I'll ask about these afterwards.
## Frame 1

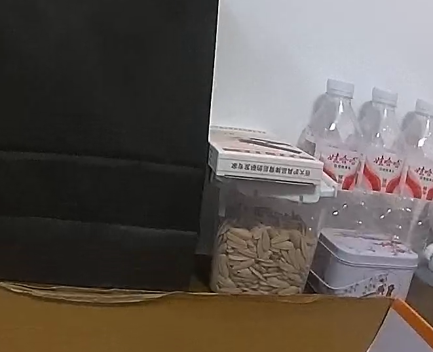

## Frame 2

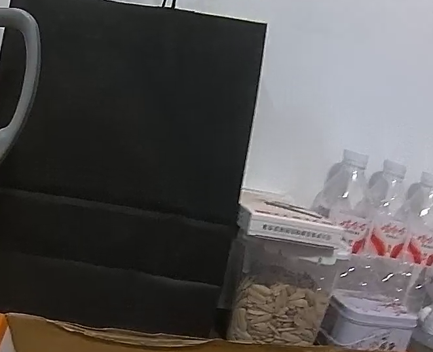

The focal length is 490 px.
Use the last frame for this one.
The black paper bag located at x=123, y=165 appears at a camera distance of 460 mm.
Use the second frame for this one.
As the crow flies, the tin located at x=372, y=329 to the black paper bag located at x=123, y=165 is 319 mm.
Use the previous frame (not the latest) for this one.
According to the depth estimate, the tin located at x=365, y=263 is 481 mm from the camera.
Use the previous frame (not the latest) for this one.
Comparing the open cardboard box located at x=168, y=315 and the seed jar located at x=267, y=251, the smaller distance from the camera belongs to the open cardboard box.
